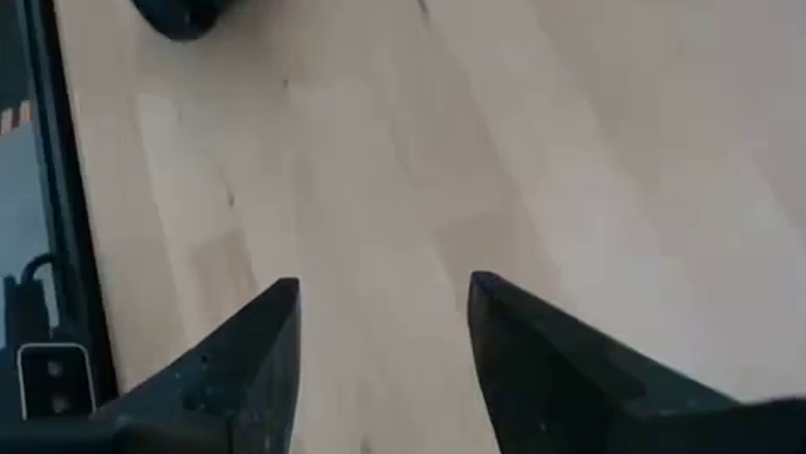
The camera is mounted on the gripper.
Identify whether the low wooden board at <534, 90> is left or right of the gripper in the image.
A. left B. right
B. right
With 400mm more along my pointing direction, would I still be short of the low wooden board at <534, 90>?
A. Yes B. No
B. No
